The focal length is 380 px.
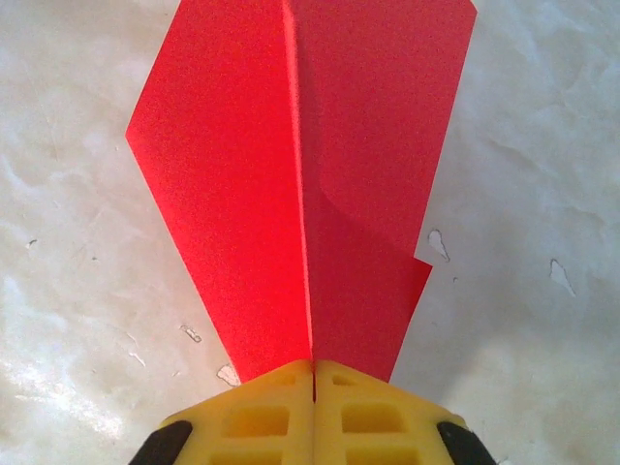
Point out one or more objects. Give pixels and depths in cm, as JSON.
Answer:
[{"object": "table", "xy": [78, 292], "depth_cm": 10.6}]

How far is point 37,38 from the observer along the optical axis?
0.359ft

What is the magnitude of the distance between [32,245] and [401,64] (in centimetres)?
12.7

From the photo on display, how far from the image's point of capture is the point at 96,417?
0.342ft

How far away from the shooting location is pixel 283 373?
0.082m

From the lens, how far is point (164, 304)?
0.111 m

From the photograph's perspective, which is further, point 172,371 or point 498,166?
point 498,166

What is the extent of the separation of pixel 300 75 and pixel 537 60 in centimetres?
9.9

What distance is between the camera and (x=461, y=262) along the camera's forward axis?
133mm

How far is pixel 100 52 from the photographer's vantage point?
11.3 centimetres

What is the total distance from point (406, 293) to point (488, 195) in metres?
0.049

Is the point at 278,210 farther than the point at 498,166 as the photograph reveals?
No

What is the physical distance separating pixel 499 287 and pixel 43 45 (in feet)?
0.543

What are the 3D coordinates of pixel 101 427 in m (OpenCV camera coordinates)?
(-0.058, 0.053, 0.104)

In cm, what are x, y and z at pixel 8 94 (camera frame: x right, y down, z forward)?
(-8.5, -4.0, 10.7)

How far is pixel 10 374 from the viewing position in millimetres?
101

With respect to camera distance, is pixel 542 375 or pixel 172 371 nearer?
pixel 172 371

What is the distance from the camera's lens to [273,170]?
11.6 cm
